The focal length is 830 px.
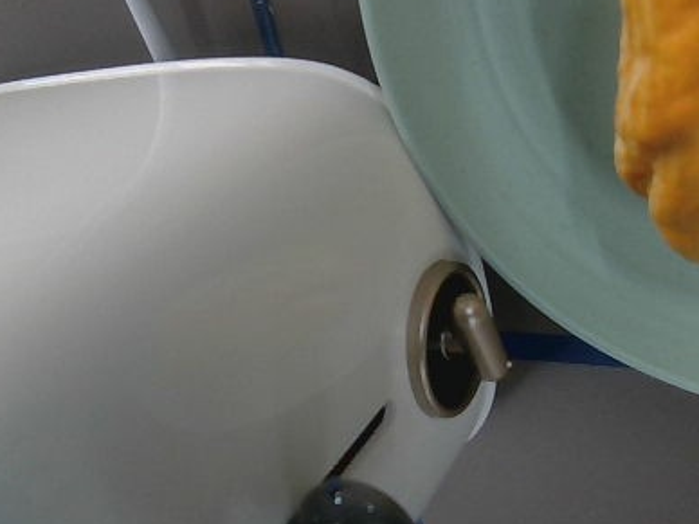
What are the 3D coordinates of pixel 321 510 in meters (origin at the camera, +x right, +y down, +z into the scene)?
(-0.005, 0.048, 0.158)

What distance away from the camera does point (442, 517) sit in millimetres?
310

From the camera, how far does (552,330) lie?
0.797 ft

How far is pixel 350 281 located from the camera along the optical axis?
18.1 centimetres

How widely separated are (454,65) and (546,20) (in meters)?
0.02

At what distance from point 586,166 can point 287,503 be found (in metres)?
0.11

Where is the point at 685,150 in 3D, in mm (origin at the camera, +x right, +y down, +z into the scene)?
(65, -21, 158)

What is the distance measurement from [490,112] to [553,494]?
14.0cm

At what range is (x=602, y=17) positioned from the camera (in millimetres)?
192

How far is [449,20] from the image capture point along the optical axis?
197 millimetres

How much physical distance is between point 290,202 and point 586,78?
7.9 centimetres

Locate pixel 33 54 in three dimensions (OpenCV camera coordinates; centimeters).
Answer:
(-10.8, -7.1, 29.6)

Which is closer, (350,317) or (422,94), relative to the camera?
(350,317)

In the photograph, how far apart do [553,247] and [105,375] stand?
120 mm

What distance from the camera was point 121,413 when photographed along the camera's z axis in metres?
0.13

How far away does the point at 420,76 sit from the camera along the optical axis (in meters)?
0.20

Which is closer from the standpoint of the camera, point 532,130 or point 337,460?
point 337,460

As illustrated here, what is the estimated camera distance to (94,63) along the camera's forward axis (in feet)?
0.93

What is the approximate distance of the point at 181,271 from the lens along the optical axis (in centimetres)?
15.5

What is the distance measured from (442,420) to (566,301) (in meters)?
0.04

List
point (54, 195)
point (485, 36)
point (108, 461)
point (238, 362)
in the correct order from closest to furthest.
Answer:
point (108, 461) → point (238, 362) → point (54, 195) → point (485, 36)

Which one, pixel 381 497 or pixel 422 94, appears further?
pixel 422 94

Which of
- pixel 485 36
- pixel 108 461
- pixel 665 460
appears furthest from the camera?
pixel 665 460
